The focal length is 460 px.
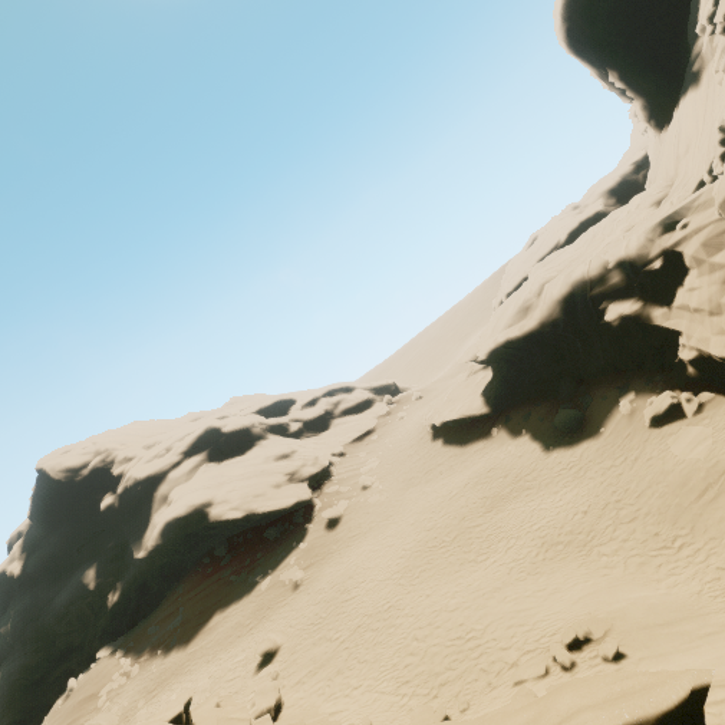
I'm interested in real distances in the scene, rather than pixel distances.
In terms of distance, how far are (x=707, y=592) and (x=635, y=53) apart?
1148 inches

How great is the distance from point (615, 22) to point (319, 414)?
1645 inches

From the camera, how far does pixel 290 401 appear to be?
186ft

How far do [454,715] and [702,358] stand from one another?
16019 millimetres

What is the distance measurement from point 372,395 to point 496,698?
45159 millimetres

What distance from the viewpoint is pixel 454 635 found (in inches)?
626

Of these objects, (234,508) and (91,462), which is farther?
(91,462)

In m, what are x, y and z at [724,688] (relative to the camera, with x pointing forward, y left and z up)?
(8.96, -7.27, -6.57)

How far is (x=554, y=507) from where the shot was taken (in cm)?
2064

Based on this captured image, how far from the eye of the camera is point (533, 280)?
2986cm

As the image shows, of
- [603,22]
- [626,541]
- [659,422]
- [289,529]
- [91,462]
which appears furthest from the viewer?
[91,462]

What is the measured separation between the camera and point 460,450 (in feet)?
107

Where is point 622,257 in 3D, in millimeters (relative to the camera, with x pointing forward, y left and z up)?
(22308, -12684, 5049)

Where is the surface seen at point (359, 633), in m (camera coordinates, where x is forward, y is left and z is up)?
(19.74, 0.12, -11.87)

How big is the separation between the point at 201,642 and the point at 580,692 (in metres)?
30.6

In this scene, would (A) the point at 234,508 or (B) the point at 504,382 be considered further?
(A) the point at 234,508

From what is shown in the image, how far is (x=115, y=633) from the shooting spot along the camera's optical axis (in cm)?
3969

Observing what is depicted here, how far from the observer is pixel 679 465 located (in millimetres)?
17048

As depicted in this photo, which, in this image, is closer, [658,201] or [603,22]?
[658,201]

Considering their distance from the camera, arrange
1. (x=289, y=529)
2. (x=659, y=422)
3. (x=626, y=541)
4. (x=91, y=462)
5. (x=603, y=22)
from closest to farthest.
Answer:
(x=626, y=541)
(x=659, y=422)
(x=603, y=22)
(x=289, y=529)
(x=91, y=462)

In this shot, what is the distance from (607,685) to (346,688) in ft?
44.5

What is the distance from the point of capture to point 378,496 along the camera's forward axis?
34321 mm

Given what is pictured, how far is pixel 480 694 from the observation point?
12.9 metres
